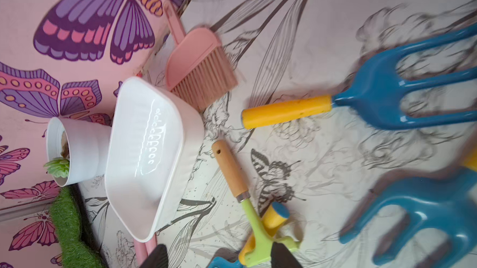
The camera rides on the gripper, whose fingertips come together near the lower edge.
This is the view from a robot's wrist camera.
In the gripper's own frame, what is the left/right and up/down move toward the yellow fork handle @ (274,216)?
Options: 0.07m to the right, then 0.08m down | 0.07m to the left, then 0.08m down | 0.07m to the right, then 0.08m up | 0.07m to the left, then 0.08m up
0.07m to the right, then 0.08m down
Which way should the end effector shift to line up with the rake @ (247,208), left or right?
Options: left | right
right
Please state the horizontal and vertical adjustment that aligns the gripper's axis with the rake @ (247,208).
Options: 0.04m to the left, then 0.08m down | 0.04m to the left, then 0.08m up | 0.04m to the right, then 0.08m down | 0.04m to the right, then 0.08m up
0.04m to the right, then 0.08m down
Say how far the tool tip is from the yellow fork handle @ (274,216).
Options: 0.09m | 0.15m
0.15m
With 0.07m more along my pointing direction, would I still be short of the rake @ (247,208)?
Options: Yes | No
Yes
